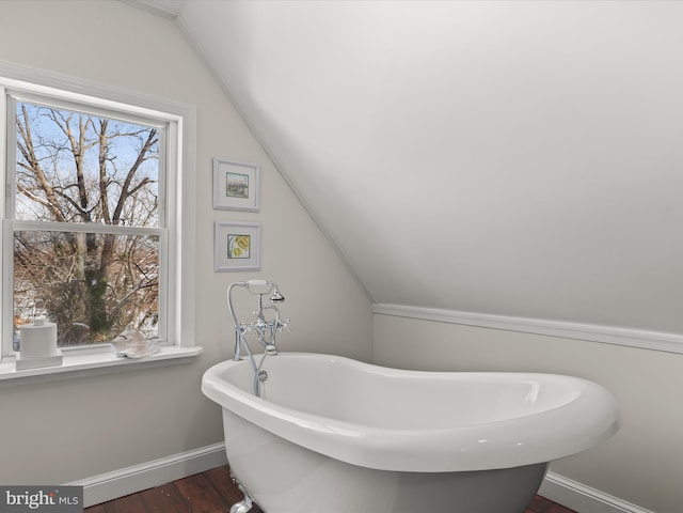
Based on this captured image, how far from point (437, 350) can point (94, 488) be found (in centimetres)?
192

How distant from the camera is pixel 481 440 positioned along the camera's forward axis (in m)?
1.16

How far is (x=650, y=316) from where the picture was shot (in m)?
1.82

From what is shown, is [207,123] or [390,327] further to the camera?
[390,327]

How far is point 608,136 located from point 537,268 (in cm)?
75

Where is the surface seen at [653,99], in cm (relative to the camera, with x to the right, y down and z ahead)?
(88, -44, 125)

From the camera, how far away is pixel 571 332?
2.10 m

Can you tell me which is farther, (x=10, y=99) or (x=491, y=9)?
(x=10, y=99)

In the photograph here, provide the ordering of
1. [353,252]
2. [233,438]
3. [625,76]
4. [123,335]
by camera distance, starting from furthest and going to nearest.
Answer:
[353,252]
[123,335]
[233,438]
[625,76]

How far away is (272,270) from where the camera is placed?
8.63 feet

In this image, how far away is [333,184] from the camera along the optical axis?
248 cm

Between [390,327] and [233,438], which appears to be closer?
[233,438]

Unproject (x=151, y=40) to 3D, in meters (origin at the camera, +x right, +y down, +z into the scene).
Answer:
(-0.95, -1.07, 2.21)

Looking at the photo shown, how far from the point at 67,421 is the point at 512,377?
6.37 feet

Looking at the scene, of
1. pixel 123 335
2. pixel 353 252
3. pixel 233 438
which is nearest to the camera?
pixel 233 438

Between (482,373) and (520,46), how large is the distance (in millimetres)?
1293

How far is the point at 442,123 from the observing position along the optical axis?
176cm

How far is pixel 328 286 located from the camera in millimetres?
2910

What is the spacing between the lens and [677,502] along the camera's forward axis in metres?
1.78

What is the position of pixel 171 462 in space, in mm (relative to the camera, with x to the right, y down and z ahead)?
(-857, 1034, 2238)

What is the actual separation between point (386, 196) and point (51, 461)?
1940 mm

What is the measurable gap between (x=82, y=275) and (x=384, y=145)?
155cm

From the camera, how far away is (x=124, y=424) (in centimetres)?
212
